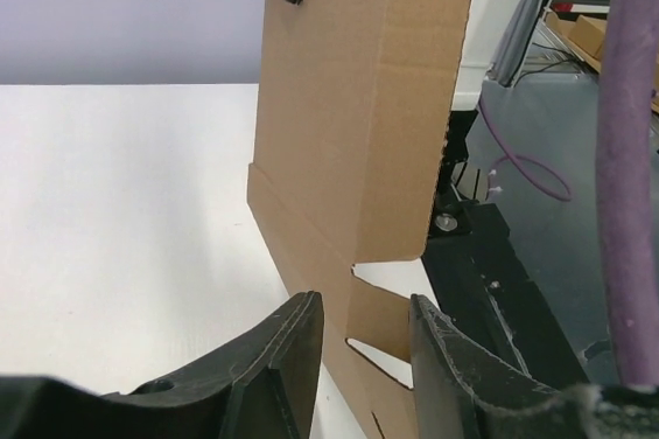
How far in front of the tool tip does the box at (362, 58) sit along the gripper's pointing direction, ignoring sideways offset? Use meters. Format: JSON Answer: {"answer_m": 0.07}
